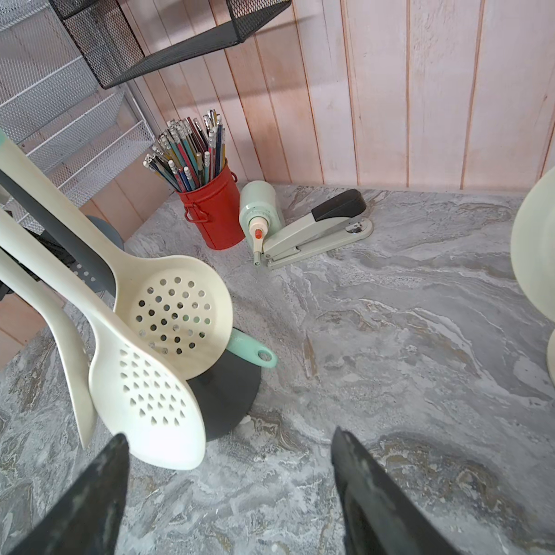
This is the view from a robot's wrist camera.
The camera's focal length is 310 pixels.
the stapler at <281, 243> side relative to gripper (left/right): Right.
left/right shift for the mint-handled skimmer at <174, 299>: 5.6 cm left.
fingertip-to-handle at <244, 345> lateral offset: 0.7 cm right.
